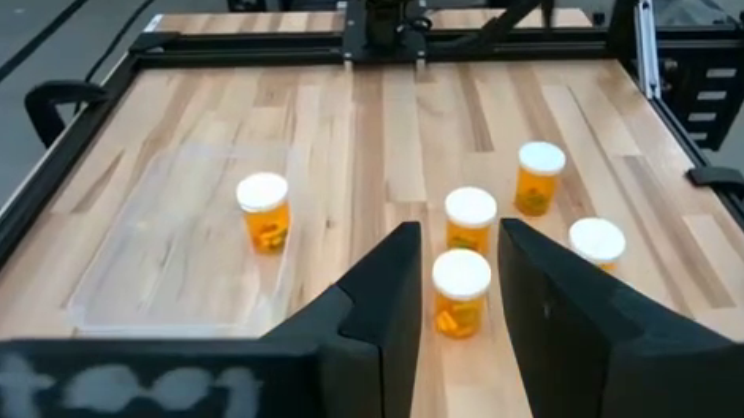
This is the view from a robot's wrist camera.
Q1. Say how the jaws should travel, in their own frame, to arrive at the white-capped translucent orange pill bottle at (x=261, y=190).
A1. 0.151 m left / 0.132 m down / 0.321 m forward

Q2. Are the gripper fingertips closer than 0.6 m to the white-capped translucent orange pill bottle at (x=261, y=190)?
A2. Yes

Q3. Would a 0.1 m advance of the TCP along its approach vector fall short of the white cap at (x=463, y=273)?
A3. Yes

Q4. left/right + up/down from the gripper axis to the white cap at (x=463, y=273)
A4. 0.023 m right / 0.166 m down

